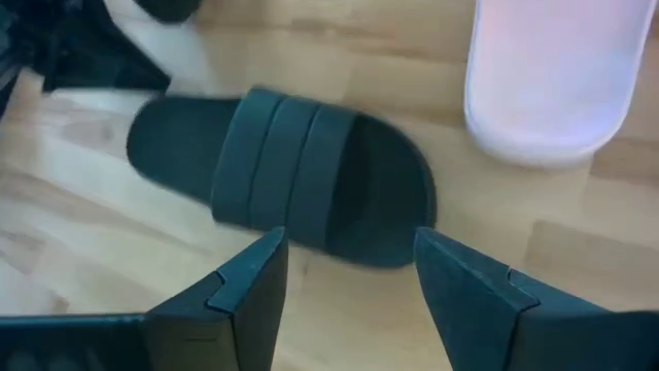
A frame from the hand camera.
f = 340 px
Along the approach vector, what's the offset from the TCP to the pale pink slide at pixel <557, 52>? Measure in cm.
9.9 centimeters ahead.
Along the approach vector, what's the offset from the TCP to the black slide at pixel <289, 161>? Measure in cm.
8.7 centimeters ahead.
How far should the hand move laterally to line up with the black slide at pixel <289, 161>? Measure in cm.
Looks like 3.3 centimeters left.
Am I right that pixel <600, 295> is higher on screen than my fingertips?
No.
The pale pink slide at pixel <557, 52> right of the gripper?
Yes
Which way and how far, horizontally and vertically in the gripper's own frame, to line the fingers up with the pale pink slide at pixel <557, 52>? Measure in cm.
Go 11.4 centimeters right and 6.1 centimeters up.
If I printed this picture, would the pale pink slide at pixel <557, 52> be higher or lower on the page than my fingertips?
The pale pink slide at pixel <557, 52> is higher in the picture.
